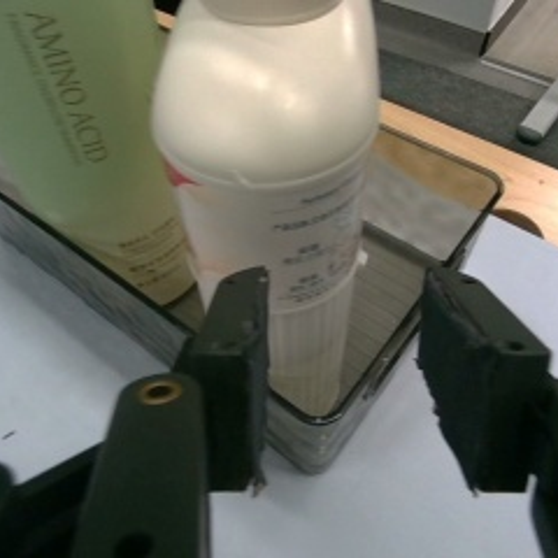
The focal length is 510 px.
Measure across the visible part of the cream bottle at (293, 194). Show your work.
Actual size ≈ 4.4 cm
Opposite edges: (177, 194), (359, 194)
Size in the image = 359 - 177 = 182 px
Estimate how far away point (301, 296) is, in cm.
14.5
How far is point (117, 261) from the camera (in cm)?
24.3
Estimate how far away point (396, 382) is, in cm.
26.3
